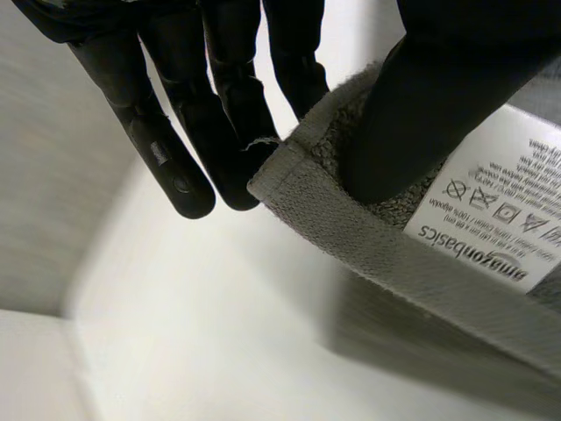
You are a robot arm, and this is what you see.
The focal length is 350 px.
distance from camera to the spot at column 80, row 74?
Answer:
Somewhere near 51.2 cm.
